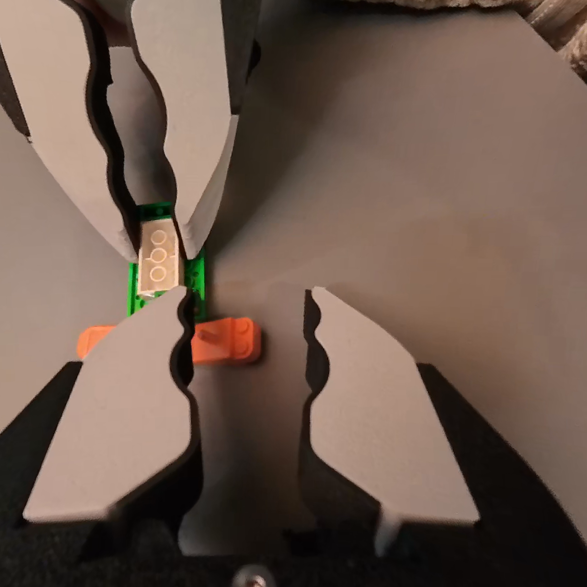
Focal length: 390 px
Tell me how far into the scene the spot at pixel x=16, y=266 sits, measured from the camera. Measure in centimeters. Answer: about 16.6 centimeters
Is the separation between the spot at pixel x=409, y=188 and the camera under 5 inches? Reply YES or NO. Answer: NO
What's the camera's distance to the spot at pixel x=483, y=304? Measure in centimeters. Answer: about 16.1 centimeters
